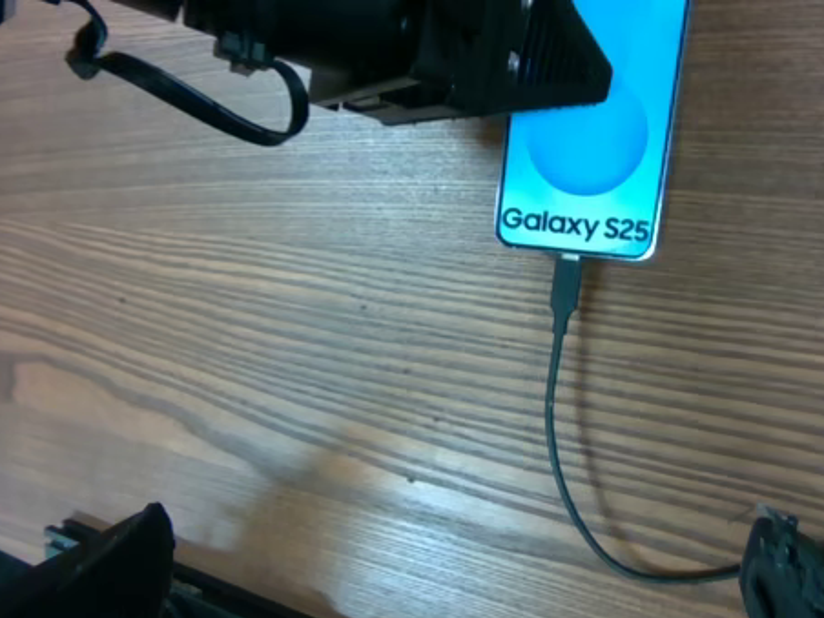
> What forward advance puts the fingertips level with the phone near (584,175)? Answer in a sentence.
Along where the gripper points, the separation between its tips and the phone near (584,175) is 19.0 cm.
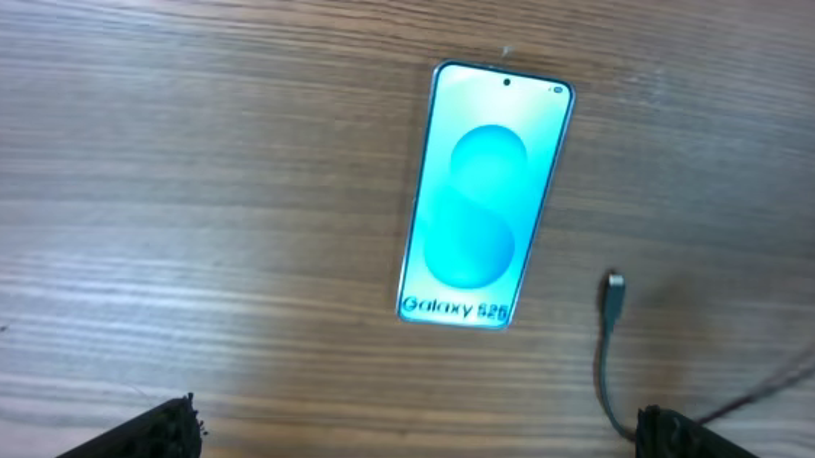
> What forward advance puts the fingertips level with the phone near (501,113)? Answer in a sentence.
Along where the gripper points, the separation between its tips and the phone near (501,113) is 16.9 cm.
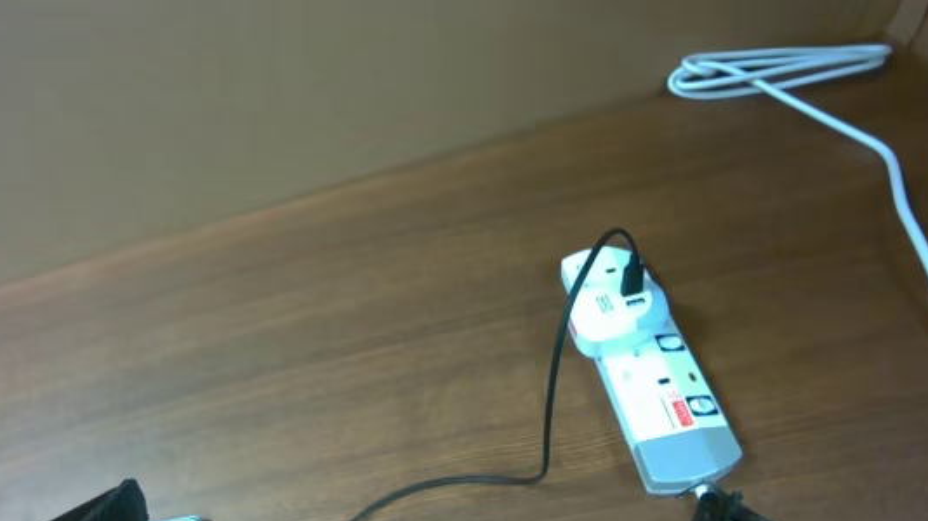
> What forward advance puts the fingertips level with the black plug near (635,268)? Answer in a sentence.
Along where the gripper points, the separation between its tips and the black plug near (635,268) is 30.4 cm.
